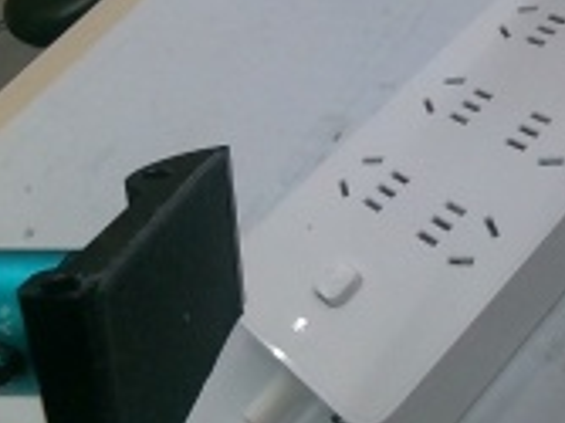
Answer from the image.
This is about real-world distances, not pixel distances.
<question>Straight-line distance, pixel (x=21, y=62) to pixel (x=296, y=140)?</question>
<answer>186.8 centimetres</answer>
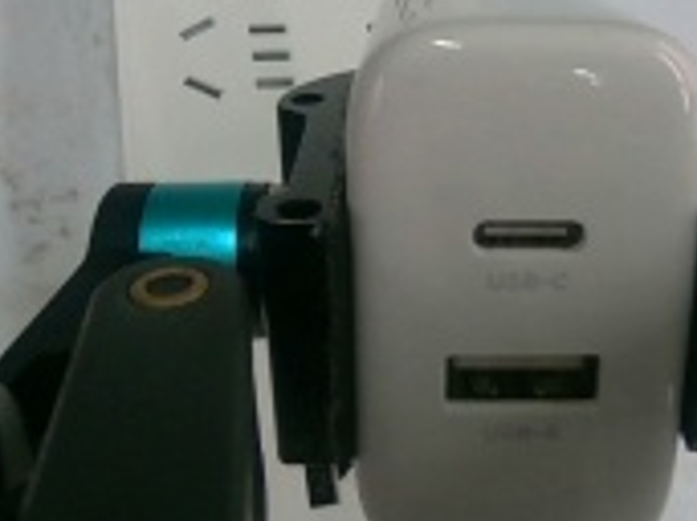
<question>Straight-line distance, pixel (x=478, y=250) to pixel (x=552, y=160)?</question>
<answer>1.1 centimetres</answer>
